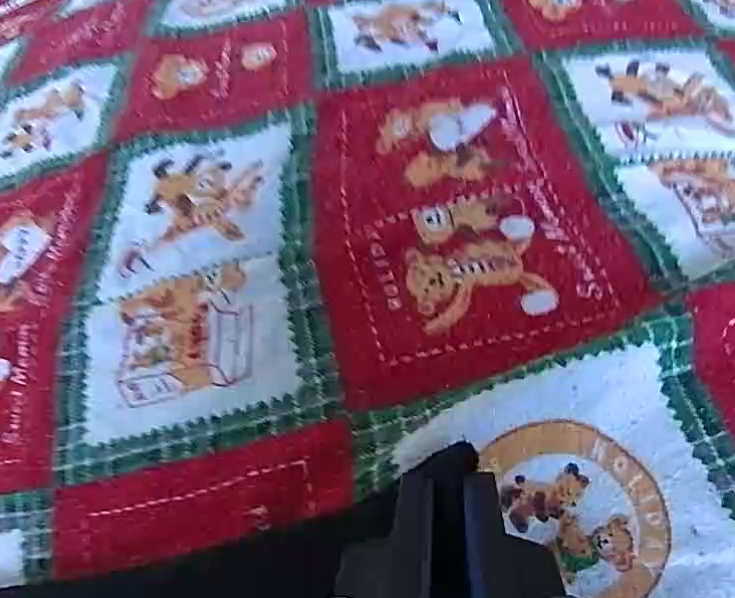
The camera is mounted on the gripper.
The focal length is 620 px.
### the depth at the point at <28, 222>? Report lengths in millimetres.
It's roughly 247 millimetres from the lens.

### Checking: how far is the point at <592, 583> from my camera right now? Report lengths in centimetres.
Maybe 12.2 centimetres.

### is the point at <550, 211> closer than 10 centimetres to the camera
no

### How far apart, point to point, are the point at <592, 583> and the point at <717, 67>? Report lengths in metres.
Around 0.237 metres.

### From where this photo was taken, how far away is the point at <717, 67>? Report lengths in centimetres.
Roughly 23.9 centimetres.

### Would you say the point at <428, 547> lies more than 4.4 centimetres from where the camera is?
yes

